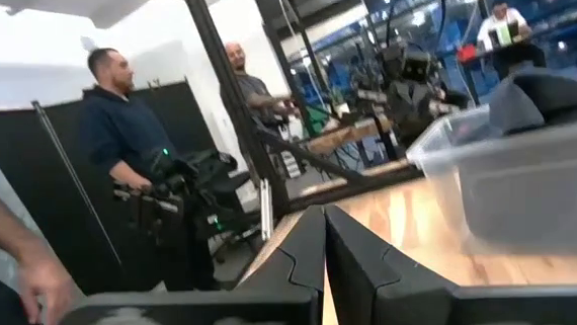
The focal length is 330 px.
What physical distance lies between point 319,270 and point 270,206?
74.2cm

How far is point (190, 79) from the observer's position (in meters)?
3.896

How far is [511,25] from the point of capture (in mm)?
3726

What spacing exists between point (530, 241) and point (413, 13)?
473.8 centimetres

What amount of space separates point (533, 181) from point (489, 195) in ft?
0.150

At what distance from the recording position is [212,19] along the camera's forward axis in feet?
2.558

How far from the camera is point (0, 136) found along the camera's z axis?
7.147ft

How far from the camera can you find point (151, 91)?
3.372 meters

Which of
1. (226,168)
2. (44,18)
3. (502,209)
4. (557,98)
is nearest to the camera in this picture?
(557,98)

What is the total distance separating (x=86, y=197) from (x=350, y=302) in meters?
2.945

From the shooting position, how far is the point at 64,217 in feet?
7.828

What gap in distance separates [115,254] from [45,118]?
3.761 feet

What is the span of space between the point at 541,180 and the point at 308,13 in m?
5.141

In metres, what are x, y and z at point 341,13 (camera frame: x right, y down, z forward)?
(0.773, -2.156, 4.777)

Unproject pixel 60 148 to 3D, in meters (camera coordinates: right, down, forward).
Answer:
(-1.695, -0.104, 2.475)

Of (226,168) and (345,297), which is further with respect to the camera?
(226,168)

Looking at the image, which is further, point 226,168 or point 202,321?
point 226,168

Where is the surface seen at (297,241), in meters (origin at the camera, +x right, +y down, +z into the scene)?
(0.002, 0.019, 0.078)

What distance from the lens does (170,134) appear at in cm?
341.8

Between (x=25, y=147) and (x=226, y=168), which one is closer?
(x=226, y=168)

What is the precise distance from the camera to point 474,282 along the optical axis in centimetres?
36.1

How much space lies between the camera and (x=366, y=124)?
1745 millimetres

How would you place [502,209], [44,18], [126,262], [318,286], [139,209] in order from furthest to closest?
1. [44,18]
2. [126,262]
3. [139,209]
4. [502,209]
5. [318,286]
